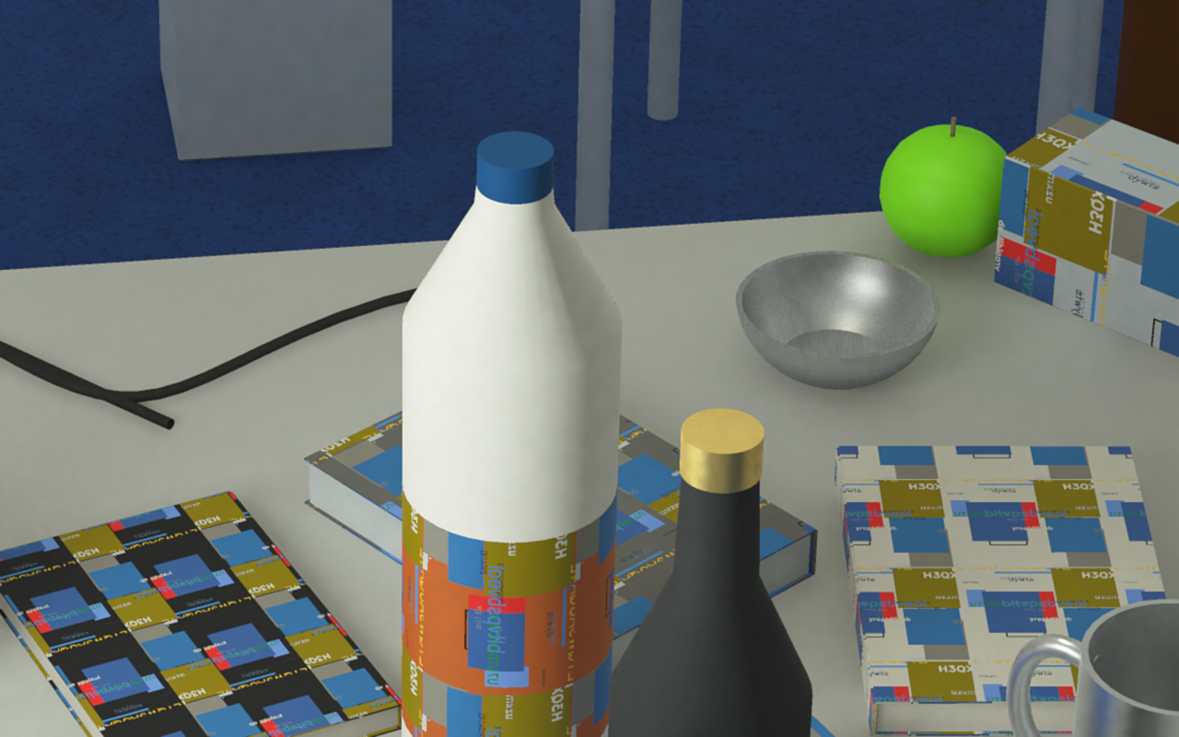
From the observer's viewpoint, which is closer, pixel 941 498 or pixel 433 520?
pixel 433 520

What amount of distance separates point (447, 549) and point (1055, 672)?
0.31 meters

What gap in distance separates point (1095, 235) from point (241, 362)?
0.42 meters

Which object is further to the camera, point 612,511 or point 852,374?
point 852,374

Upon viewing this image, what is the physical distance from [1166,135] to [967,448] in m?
2.14

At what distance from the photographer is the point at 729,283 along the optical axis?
2390mm

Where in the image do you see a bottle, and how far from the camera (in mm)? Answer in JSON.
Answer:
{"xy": [509, 469], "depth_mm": 1899}

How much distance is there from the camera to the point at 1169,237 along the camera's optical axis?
2.31m

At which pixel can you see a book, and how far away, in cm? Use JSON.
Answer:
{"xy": [984, 574], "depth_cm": 214.6}

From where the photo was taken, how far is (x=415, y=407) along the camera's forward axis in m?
1.91

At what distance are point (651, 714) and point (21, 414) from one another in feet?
1.98

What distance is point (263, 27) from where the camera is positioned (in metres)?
4.24

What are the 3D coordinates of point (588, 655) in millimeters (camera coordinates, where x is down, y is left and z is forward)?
(118, 1, 1966)

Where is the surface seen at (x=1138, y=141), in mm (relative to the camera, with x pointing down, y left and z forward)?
(-113, -272, 2372)

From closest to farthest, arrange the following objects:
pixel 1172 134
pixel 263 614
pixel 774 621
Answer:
pixel 774 621, pixel 263 614, pixel 1172 134

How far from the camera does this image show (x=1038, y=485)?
2.21 metres

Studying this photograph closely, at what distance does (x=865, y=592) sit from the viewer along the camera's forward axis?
2.13 metres

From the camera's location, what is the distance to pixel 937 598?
213.0 cm

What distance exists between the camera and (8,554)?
7.056ft
